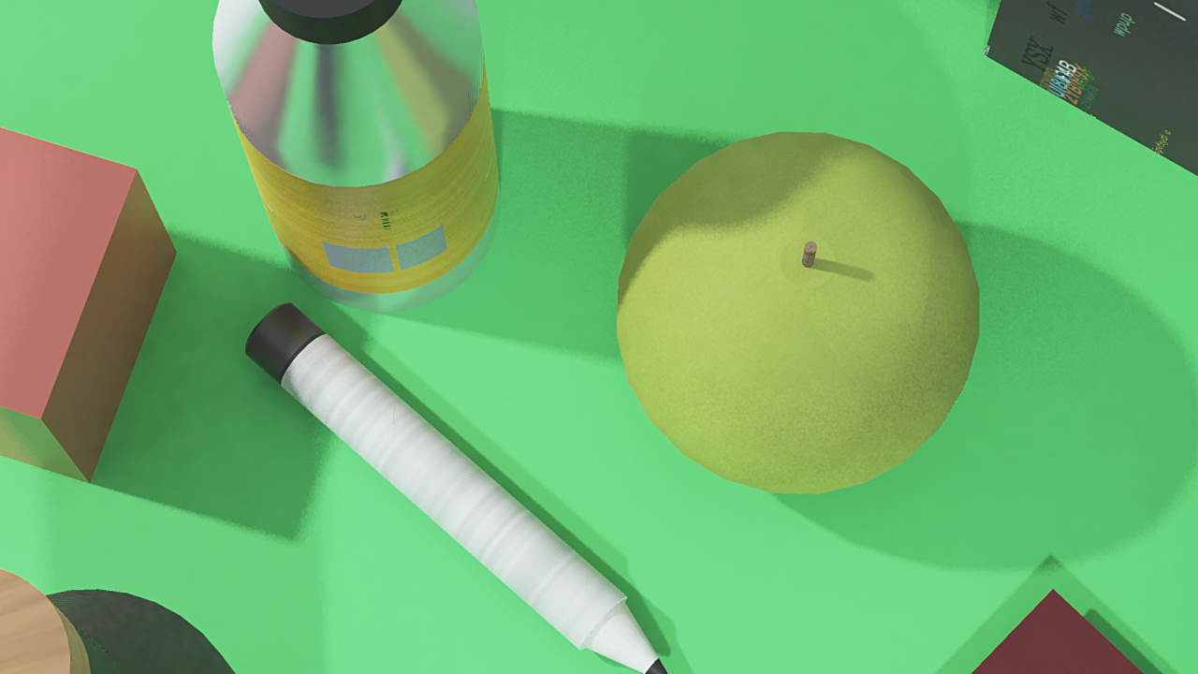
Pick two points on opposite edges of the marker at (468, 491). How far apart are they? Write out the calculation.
Actual size: about 1.6 cm
Edges: (439, 524), (485, 473)
Size in the image = sqrt((485 - 439)^2 + (524 - 473)^2) = 69 px
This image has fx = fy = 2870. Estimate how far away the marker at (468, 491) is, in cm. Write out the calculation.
Depth = focal length * actual size / size in the image = 2870 * 1.6 / 69 = 66.6 cm
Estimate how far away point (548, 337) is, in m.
0.669
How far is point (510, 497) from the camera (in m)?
0.646
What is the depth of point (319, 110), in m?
0.561
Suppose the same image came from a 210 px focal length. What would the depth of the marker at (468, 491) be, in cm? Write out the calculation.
Depth = focal length * actual size / size in the image = 210 * 1.6 / 69 = 4.9 cm
